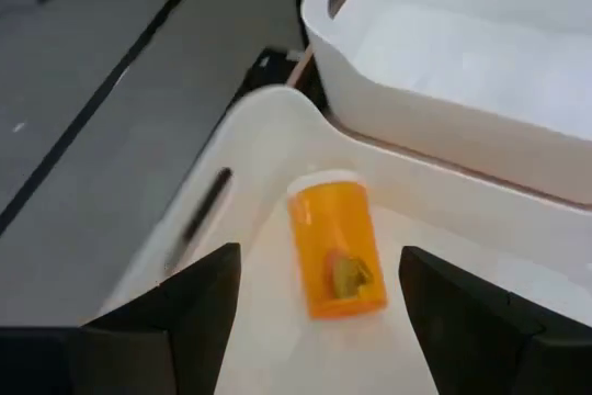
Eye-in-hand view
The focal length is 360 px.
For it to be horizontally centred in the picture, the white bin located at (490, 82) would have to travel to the left.
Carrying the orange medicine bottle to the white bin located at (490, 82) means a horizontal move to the right in the frame.
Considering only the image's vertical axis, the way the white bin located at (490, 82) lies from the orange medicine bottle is up.
